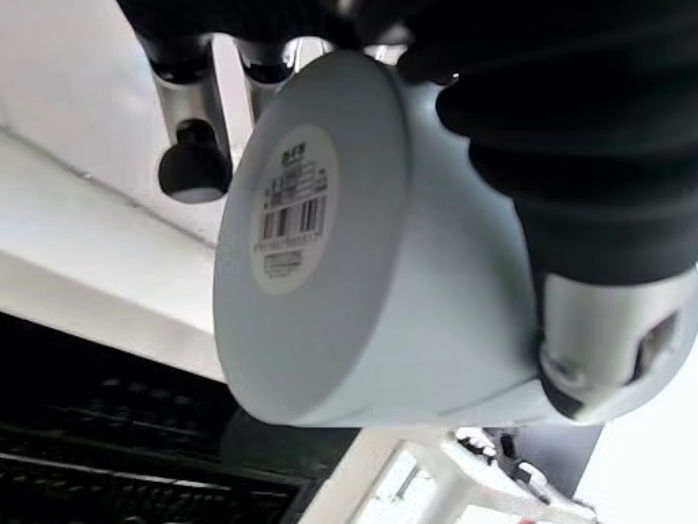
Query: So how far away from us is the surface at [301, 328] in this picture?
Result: 84mm.
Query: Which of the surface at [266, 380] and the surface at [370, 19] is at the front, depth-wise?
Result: The surface at [370, 19].
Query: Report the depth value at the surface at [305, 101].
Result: 98mm.
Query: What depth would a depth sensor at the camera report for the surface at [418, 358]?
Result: 75mm.
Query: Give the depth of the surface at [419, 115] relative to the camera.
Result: 73mm.
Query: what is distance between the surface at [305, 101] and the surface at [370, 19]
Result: 36mm.
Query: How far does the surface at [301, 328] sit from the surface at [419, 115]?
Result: 45mm.
